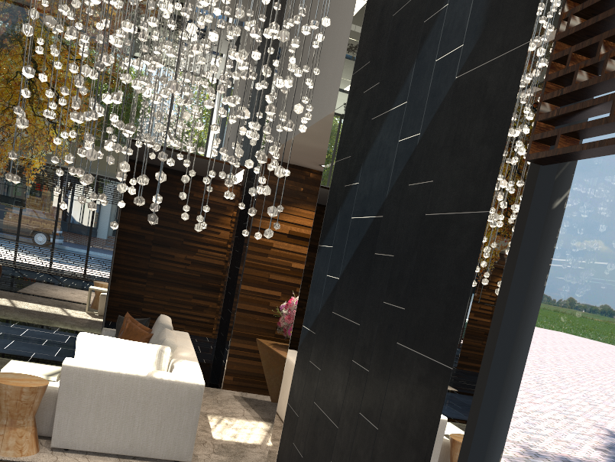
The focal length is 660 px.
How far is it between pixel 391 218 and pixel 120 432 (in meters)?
2.84

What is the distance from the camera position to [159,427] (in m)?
4.86

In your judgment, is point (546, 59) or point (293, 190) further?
point (293, 190)

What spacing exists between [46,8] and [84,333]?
4.39 metres

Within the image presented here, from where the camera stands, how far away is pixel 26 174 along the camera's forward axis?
789cm

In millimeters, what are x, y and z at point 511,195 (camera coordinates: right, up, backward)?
(662, 112, -2186)

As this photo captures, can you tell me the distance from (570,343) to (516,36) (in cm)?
121

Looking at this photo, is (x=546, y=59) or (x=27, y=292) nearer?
(x=546, y=59)

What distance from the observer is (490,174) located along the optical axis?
2363 millimetres

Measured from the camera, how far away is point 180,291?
1204 cm

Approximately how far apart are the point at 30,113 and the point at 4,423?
14.3ft

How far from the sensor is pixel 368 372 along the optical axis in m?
3.09

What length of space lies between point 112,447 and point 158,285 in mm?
7283

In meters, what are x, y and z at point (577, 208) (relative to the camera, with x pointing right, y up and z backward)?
(0.73, 0.06, -1.81)

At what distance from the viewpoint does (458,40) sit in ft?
9.69

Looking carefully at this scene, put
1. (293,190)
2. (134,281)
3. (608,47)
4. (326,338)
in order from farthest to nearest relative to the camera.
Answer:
(134,281) → (293,190) → (326,338) → (608,47)

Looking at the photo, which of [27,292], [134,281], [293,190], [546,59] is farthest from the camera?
[134,281]

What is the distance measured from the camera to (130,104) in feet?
29.6

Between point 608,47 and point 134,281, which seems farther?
point 134,281

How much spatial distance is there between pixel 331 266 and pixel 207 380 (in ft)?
15.4

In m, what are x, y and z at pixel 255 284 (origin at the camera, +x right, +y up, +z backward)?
(-0.62, -0.65, -8.00)

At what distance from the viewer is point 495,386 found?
193cm

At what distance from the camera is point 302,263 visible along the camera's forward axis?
812cm
